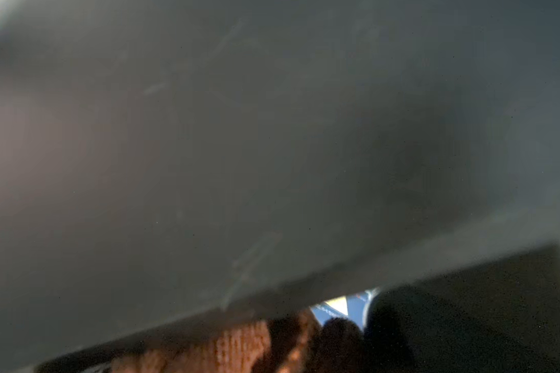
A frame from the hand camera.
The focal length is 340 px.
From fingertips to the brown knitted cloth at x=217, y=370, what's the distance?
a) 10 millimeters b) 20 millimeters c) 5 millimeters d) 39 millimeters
d

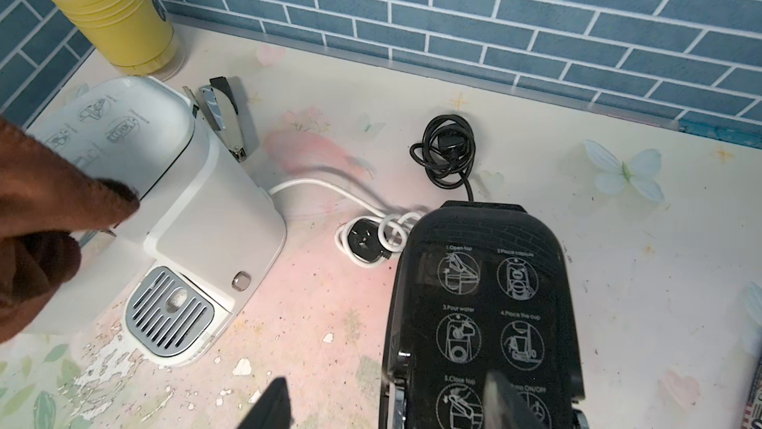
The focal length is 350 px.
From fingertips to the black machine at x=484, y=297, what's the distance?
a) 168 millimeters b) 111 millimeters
b

